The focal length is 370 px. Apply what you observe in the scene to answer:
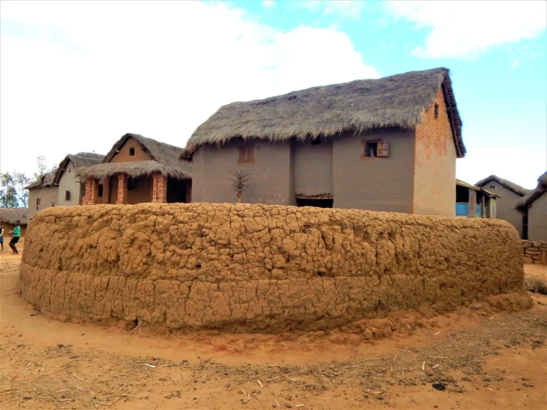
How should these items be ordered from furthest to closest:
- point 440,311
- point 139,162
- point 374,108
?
point 139,162
point 374,108
point 440,311

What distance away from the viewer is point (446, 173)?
38.9 feet

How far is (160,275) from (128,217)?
37.8 inches

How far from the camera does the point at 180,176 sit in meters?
15.4

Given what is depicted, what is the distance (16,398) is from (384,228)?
4480 mm

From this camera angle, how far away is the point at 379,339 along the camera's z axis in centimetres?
458

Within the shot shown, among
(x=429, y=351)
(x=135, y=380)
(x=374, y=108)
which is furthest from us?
(x=374, y=108)

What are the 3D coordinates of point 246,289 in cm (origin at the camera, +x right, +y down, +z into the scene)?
(-32, 100, 438)

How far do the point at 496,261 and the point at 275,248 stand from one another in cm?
446

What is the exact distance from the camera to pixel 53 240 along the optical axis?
5422mm

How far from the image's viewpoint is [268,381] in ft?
11.3

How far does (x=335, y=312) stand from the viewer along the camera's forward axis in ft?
14.9

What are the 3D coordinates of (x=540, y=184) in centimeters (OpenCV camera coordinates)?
(1163, -91, 1614)

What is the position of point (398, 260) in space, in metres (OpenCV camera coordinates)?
(1.76, 0.78, 5.23)

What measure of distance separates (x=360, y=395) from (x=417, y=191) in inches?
288

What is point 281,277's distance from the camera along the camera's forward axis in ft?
14.7

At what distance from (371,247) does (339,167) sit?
5.49 metres

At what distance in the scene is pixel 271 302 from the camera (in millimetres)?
4383

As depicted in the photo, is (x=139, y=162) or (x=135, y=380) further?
(x=139, y=162)

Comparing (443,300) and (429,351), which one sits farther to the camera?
(443,300)

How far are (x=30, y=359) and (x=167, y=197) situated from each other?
1259 centimetres

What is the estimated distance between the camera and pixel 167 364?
3754mm

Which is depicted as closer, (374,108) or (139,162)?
(374,108)
